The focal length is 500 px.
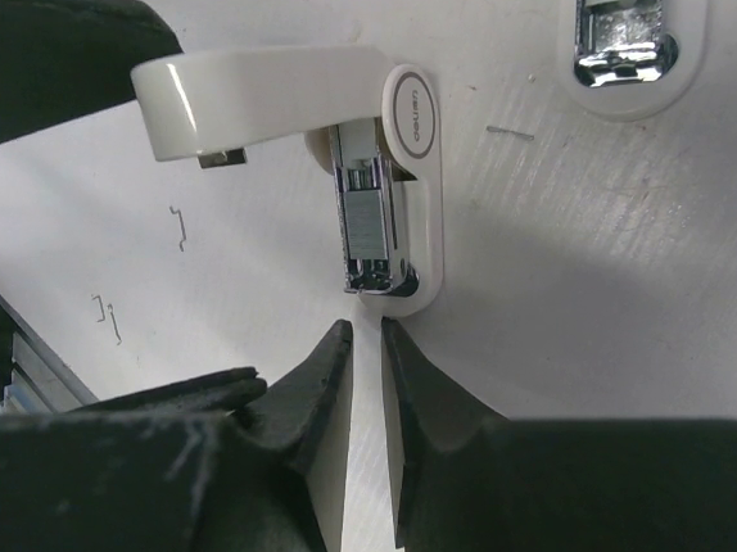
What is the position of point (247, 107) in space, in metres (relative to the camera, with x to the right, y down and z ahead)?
(-0.021, -0.030, 0.088)

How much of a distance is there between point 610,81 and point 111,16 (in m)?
0.10

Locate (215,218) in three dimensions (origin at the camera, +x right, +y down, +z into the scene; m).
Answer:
(-0.059, -0.022, 0.194)

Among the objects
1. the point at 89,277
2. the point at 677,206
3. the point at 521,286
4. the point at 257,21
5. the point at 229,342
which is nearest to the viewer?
the point at 677,206

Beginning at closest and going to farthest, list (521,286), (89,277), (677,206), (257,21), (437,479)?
(437,479)
(677,206)
(521,286)
(257,21)
(89,277)

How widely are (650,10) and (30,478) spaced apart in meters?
0.11

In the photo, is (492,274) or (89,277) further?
(89,277)

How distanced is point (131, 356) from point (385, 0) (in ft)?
0.65

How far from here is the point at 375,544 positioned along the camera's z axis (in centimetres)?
16.8

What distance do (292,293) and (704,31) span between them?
0.13 m

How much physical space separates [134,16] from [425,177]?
74mm

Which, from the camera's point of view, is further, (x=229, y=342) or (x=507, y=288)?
(x=229, y=342)

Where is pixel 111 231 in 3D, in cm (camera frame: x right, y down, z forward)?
(-12.4, -2.1, 23.9)

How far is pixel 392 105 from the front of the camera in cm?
12.0

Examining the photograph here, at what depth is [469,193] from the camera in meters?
0.13

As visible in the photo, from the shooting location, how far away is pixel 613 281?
0.376 ft

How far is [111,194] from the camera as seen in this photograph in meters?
0.23

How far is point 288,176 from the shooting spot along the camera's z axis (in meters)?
0.17

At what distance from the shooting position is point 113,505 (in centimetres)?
3.1

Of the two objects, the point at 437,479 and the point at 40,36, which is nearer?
the point at 437,479

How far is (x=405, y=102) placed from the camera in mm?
124

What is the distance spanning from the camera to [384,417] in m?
0.16

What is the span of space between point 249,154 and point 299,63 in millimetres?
85
